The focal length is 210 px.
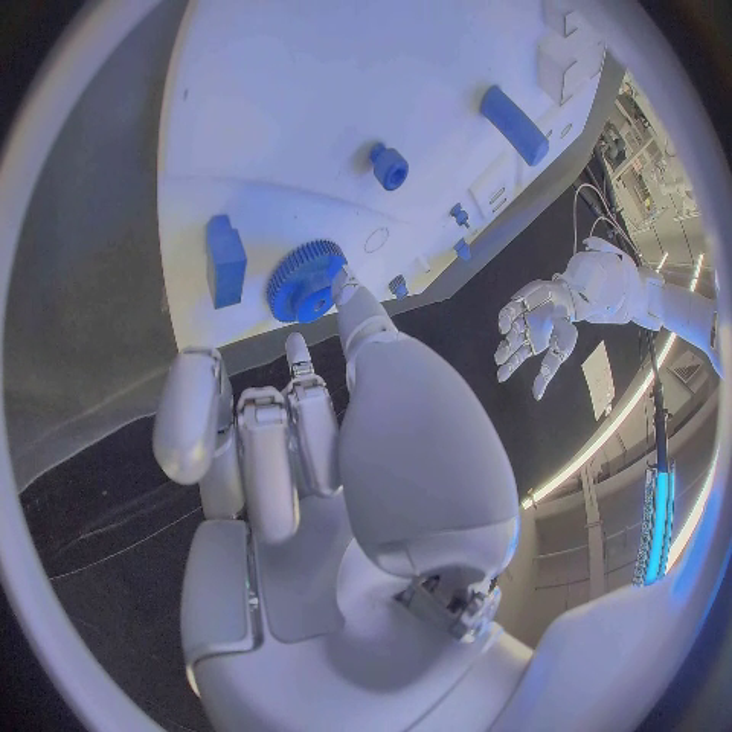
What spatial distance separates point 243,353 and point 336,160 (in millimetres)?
155

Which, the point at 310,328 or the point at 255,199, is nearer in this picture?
the point at 255,199

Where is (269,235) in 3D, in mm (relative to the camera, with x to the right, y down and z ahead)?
(-46, -54, 91)

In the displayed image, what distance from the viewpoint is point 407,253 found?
209 mm

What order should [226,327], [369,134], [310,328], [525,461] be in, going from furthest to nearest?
[525,461]
[310,328]
[226,327]
[369,134]

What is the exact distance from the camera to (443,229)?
202mm

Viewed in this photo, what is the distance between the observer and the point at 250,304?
12.5 cm

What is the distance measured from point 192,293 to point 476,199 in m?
0.246

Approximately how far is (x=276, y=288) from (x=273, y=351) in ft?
0.359

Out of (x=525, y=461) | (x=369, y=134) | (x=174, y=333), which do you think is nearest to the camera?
(x=369, y=134)

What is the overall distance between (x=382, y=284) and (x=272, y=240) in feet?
0.537

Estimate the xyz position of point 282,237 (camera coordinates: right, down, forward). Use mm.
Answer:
(-41, -56, 98)

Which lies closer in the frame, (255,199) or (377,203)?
(255,199)

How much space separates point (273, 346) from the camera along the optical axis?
204 mm

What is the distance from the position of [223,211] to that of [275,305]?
60 mm

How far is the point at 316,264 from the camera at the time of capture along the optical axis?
4.55 inches

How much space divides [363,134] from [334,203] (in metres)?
0.041

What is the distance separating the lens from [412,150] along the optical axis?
3.08 inches

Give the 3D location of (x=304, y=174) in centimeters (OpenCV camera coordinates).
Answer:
(-2.1, -5.9, 6.5)

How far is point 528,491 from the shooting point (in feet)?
2.710

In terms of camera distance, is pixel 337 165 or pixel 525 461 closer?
pixel 337 165

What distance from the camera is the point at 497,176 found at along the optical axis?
0.464ft

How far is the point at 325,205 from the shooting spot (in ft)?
0.317
